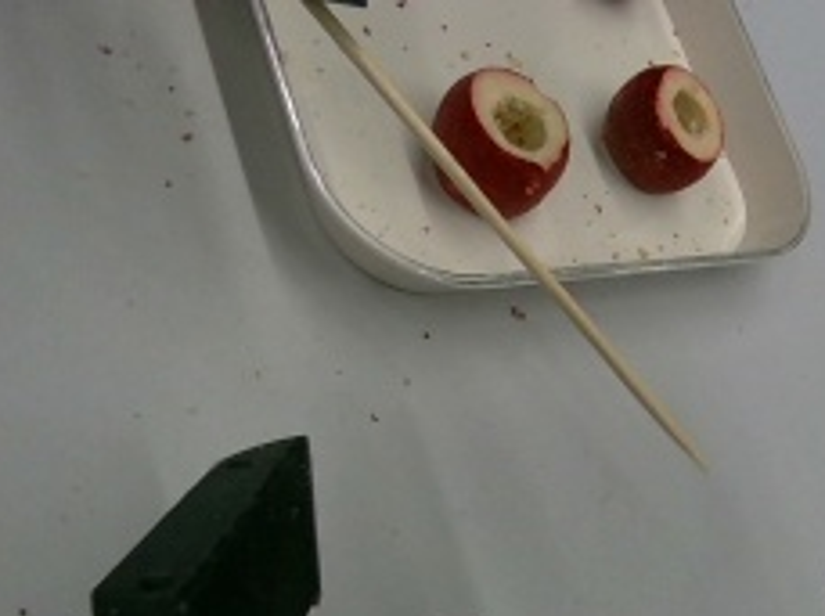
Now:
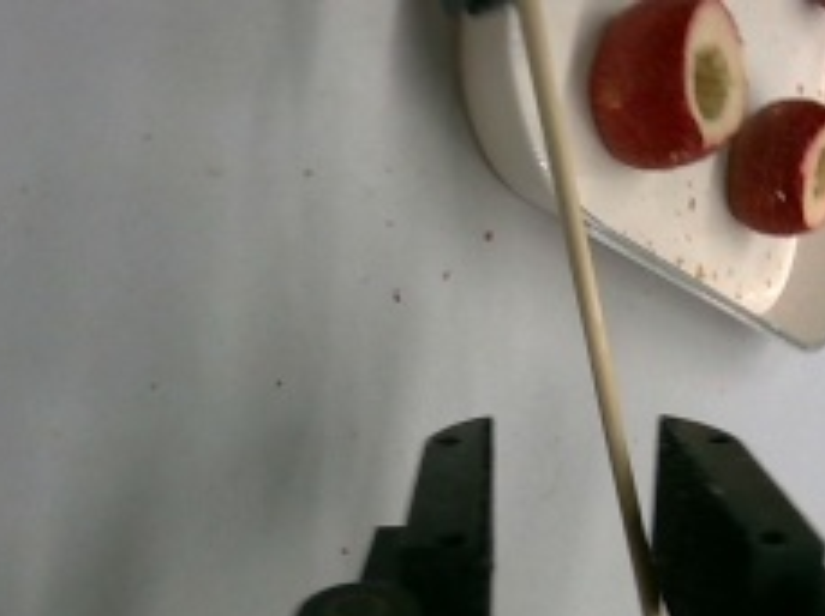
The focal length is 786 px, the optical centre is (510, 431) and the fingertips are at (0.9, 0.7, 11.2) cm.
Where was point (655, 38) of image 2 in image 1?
[456, 125]
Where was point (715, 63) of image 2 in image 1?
[518, 107]
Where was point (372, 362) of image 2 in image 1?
[379, 473]
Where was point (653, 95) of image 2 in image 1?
[478, 162]
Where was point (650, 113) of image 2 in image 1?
[486, 176]
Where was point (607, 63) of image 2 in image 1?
[441, 162]
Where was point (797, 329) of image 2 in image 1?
[773, 240]
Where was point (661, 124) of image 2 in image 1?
[499, 177]
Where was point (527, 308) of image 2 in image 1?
[493, 366]
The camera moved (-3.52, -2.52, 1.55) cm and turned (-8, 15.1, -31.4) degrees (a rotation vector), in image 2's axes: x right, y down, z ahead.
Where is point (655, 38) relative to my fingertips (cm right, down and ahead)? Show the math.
Same point in image 1: (456, 125)
Lens distortion: small
Without the rotation = (456, 125) rotated by (8, -15.1, 31.4) degrees = (459, -54)
Shift in x = 459 - 655 = -196 px
Pixels from centre = 459 - 510 = -51 px
Depth = (focal length * move right - pixels from centre * move ahead) / shift = (786 * (-3.52) - (-51) * 1.55) / (-196) = (-2766.72 - (-79.05)) / (-196) = -2687.67 / (-196) = 13.7 cm
Right of the camera = (x - centre x) * depth / focal length = (655 - 510) * 13.7 / 786 = 2.5 cm
Down from the camera = (y - centre y) * depth / focal length = (38 - 431) * 13.7 / 786 = -6.8 cm
From the fingertips = (right, down, depth) - fingertips = (2.5, -6.8, 13.7) - (0.9, 0.7, 11.2) = (1.6, -7.5, 2.5) cm
Would the fingertips close on that exact spot? no
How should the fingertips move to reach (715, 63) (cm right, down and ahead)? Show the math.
Same point in image 1: (518, 107)
Lens distortion: small
Without the rotation = (518, 107) rotated by (8, -15.1, 31.4) degrees = (525, -26)
Shift in x = 525 - 715 = -190 px
Pixels from centre = 525 - 510 = 15 px
Depth = (focal length * move right - pixels from centre * move ahead) / shift = (786 * (-3.52) - 15 * 1.55) / (-190) = (-2766.72 - 23.25) / (-190) = -2789.97 / (-190) = 14.7 cm
Right of the camera = (x - centre x) * depth / focal length = (715 - 510) * 14.7 / 786 = 3.8 cm
Down from the camera = (y - centre y) * depth / focal length = (63 - 431) * 14.7 / 786 = -6.9 cm
From the fingertips = (right, down, depth) - fingertips = (3.8, -6.9, 14.7) - (0.9, 0.7, 11.2) = (2.9, -7.6, 3.5) cm
Would the fingertips close on that exact spot? no
